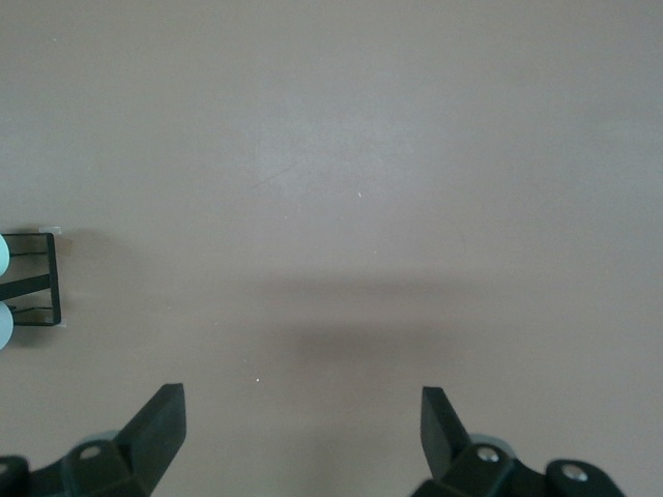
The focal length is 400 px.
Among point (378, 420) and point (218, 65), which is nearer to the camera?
point (218, 65)

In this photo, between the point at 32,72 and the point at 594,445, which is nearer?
the point at 32,72

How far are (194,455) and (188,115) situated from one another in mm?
488

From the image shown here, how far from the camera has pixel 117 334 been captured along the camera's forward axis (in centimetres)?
57.2

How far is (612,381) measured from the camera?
562mm

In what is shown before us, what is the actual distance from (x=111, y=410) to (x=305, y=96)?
0.53m

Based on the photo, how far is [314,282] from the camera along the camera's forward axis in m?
0.56

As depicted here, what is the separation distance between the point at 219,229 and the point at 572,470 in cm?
50.9

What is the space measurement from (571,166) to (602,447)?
1.336 feet

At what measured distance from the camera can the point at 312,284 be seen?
0.56m

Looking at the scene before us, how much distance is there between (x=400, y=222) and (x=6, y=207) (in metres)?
0.55

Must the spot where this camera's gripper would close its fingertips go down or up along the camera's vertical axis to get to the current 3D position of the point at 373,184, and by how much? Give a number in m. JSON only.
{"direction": "up", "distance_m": 0.147}

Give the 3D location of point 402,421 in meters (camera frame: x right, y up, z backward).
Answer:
(0.099, -0.248, -0.577)

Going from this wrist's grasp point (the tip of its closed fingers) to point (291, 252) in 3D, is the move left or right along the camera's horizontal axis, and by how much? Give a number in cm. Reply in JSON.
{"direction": "left", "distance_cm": 4.7}

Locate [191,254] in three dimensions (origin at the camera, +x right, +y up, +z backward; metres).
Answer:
(-0.198, -0.006, -0.555)

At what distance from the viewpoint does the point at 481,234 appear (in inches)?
21.33

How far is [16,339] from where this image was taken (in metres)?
0.58

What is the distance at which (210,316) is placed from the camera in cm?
56.5

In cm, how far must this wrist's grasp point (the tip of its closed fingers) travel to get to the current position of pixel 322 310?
39.7

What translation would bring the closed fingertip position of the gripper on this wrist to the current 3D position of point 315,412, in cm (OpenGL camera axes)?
(-1.6, -17.5, -41.4)

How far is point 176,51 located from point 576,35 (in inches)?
20.37

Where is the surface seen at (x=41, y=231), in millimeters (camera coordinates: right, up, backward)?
(-409, 26, -556)

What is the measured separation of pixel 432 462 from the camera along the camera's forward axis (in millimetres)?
130

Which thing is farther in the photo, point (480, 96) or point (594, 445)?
point (594, 445)

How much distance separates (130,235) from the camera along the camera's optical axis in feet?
1.82
